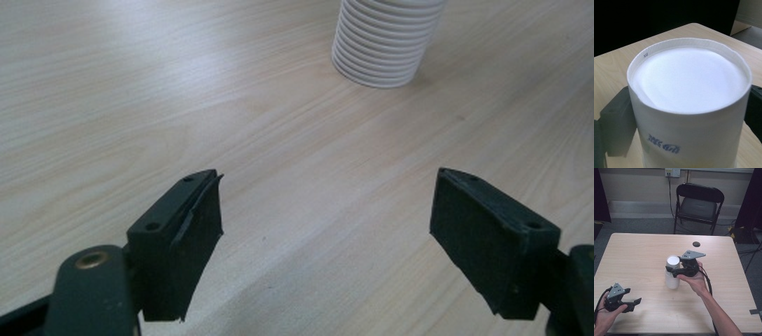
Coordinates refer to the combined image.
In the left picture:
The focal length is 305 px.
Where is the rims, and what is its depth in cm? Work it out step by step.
Position in the image: (381, 42)
Opposite edges: (333, 43), (426, 43)
Apparent span = 426 - 333 = 93 px
Real span ≈ 6.8 cm
Depth = focal length * real span / apparent span = 305 * 6.8 / 93 = 22.3 cm
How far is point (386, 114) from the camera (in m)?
0.22
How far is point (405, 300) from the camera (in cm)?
14.4
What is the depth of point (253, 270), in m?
0.15
